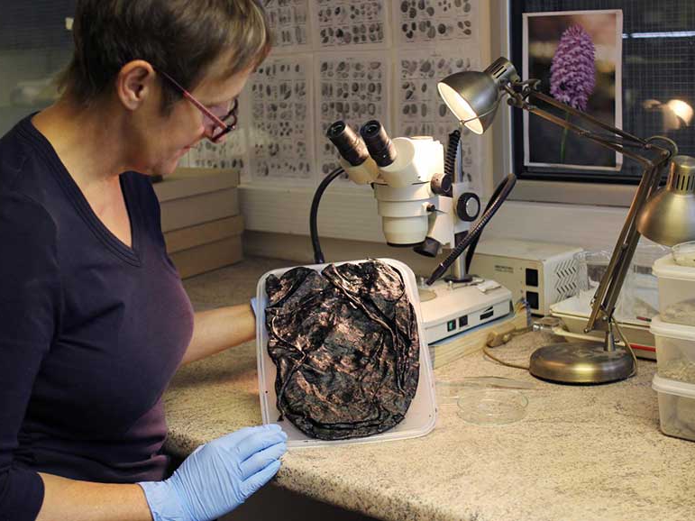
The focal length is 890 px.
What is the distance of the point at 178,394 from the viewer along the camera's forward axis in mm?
1667

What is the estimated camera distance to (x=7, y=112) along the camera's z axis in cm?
259

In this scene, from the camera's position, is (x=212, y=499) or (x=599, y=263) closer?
(x=212, y=499)

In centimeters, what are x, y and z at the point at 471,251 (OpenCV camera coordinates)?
(27, -2, 192)

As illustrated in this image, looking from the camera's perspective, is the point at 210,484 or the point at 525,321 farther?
the point at 525,321

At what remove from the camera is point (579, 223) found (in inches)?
81.8

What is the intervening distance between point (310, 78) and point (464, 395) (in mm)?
1238

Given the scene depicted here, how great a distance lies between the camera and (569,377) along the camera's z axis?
5.25 feet

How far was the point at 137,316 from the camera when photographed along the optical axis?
1.31 metres

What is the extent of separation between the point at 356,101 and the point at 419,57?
0.24 m

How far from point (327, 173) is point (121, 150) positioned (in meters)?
1.32

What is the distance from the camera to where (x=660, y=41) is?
6.39 feet

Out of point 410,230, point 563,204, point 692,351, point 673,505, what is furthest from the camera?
point 563,204

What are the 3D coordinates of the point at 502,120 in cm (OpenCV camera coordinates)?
(38, -34, 216)

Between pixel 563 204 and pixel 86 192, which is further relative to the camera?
pixel 563 204

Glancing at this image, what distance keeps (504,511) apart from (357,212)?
139cm

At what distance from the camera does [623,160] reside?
204 cm

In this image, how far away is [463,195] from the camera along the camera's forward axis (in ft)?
5.83

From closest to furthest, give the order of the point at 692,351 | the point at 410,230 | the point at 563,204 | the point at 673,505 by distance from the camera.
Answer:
the point at 673,505, the point at 692,351, the point at 410,230, the point at 563,204

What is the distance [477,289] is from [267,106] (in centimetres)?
108

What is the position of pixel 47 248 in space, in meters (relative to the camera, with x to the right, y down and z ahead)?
(-0.39, -0.02, 1.15)

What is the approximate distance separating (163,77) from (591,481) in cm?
80

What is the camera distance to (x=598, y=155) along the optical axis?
6.78 feet
